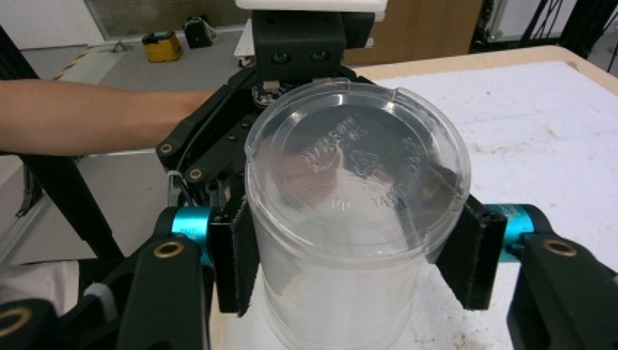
**Need depth of point column 70, row 215 from the camera. Spell it out.**
twenty inches

**Is point column 548, row 123 farther from the camera than point column 464, row 232? True or false?**
true

**From the camera, how far is point column 216, row 133? Spell it out.**
six inches

**Which of point column 534, row 304 and point column 414, row 64 is at the greater distance from the camera?**
point column 414, row 64

**Estimate the true distance between point column 70, row 215 and point column 464, row 232. Spell it out.**
twenty-three inches

**Less than 20 inches between the lens and point column 341, row 37? True or false?**
true

**Please compute the straight-line distance between point column 216, row 133 and point column 548, row 123. Spell it out.**
seventeen inches

